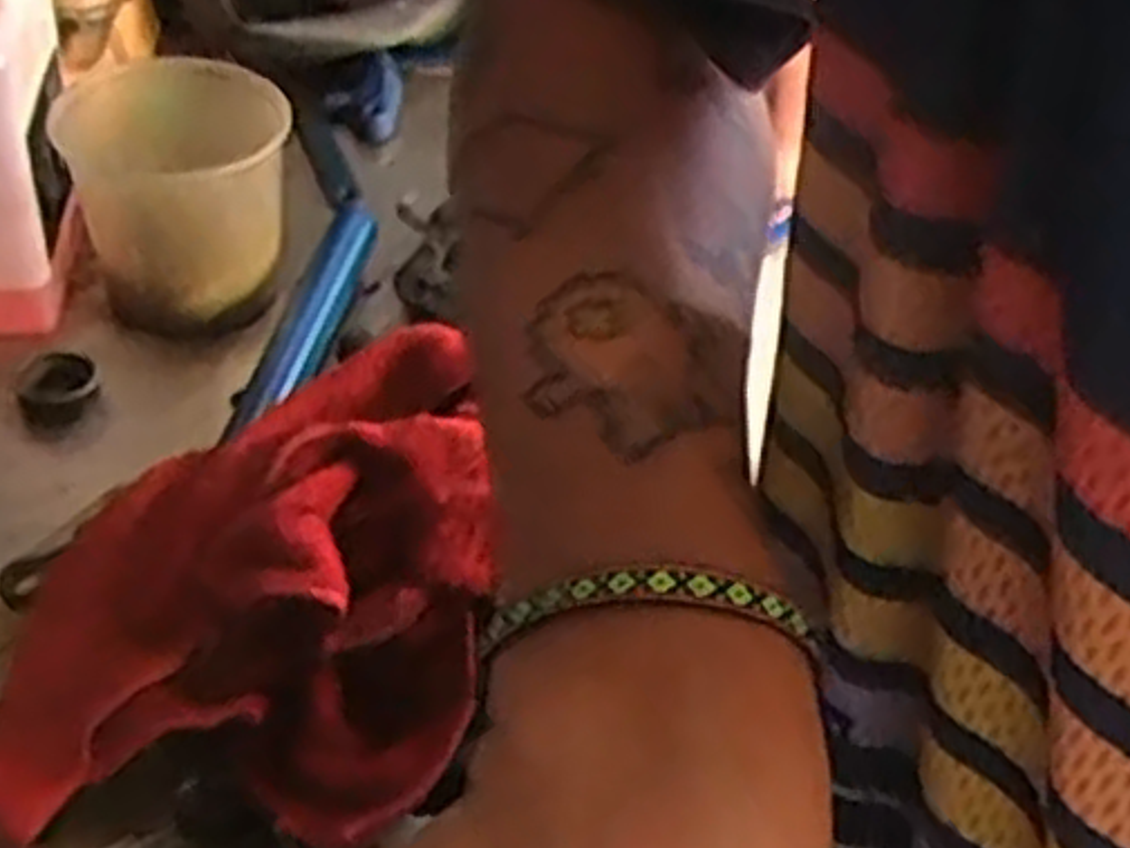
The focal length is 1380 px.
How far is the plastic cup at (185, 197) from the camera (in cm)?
71.6
